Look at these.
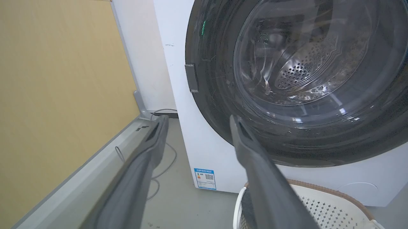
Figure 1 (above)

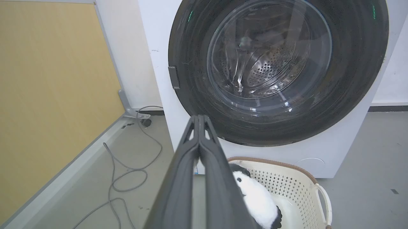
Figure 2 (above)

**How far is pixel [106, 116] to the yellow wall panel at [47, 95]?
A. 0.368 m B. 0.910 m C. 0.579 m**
A. 0.368 m

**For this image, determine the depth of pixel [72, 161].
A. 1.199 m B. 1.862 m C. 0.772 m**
C. 0.772 m

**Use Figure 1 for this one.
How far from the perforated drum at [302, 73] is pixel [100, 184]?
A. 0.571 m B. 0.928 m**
B. 0.928 m

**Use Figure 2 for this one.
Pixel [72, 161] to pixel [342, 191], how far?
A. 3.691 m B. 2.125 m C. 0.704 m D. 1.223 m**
D. 1.223 m

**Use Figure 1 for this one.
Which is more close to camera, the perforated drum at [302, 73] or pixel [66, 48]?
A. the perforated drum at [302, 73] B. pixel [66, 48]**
A. the perforated drum at [302, 73]

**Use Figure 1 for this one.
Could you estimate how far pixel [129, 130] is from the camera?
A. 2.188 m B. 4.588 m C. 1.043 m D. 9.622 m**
C. 1.043 m

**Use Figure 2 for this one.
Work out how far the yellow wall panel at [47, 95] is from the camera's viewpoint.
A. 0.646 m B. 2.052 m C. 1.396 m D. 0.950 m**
A. 0.646 m

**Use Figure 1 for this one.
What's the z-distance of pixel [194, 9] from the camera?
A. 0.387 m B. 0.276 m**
B. 0.276 m

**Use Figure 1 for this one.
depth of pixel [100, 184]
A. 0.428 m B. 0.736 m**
B. 0.736 m

